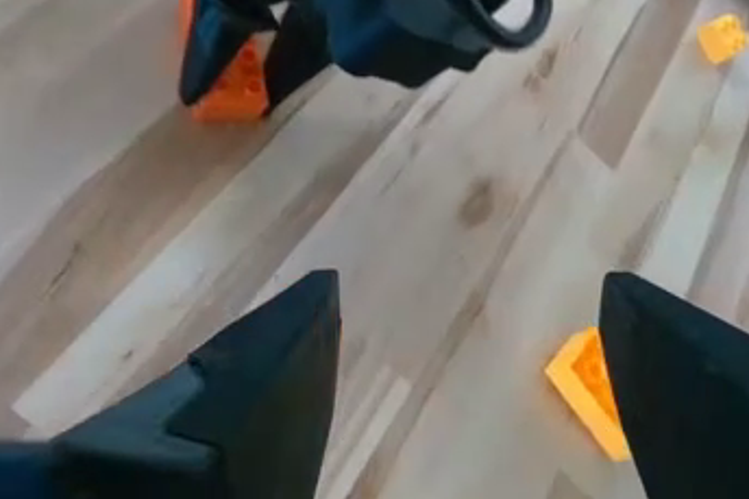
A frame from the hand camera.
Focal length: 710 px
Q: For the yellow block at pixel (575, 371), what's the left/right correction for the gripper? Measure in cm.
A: Right by 7.4 cm
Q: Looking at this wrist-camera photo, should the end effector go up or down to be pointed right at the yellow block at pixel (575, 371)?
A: Down
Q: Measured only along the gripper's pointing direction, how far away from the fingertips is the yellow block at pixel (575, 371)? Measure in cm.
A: Approx. 22.8 cm
